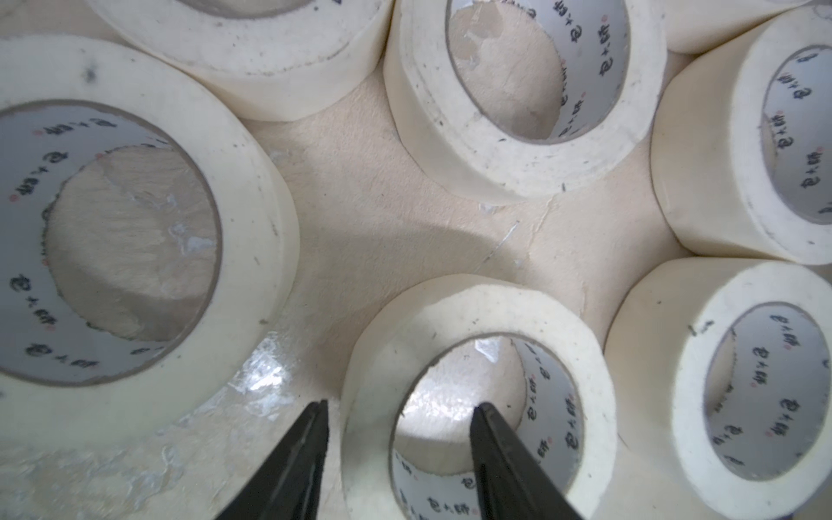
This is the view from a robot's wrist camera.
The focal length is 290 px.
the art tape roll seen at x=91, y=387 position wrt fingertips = Left by 9.5 cm, up by 1.4 cm, back by 0.1 cm
